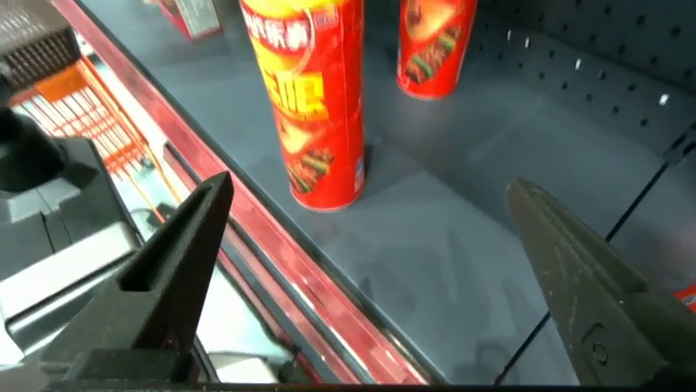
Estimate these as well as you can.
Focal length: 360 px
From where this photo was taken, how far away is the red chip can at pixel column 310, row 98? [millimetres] 219mm.
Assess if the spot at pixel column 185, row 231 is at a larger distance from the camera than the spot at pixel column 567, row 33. No.
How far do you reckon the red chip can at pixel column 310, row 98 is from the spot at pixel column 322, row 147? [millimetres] 42mm.
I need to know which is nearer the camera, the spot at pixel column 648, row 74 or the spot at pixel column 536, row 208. The spot at pixel column 536, row 208.
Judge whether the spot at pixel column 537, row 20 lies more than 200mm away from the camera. Yes.
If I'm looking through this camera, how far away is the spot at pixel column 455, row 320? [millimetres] 248mm.
